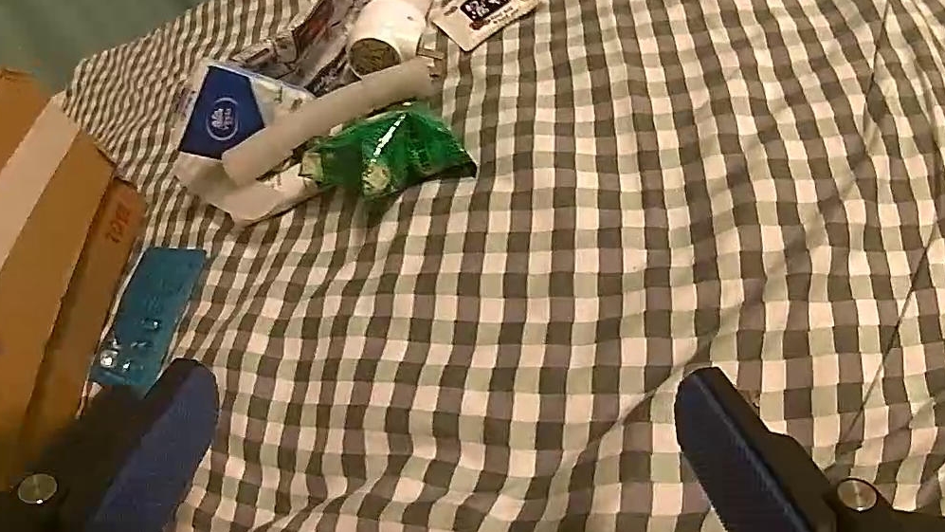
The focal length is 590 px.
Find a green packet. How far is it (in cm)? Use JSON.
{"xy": [404, 145], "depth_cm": 26.6}
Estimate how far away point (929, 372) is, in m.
0.140
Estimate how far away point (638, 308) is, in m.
0.201
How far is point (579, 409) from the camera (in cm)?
18.8
